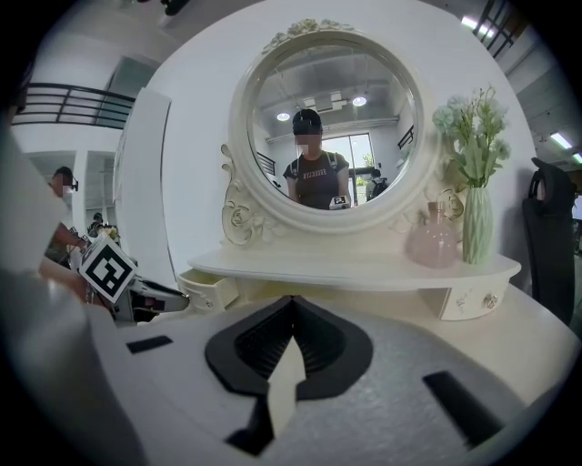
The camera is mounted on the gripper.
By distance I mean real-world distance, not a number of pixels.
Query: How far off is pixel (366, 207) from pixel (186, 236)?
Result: Straight line: 75.2 cm.
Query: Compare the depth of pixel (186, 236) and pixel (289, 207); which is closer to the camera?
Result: That's pixel (289, 207).
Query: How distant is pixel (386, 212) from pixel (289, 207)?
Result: They're about 20.5 cm apart.
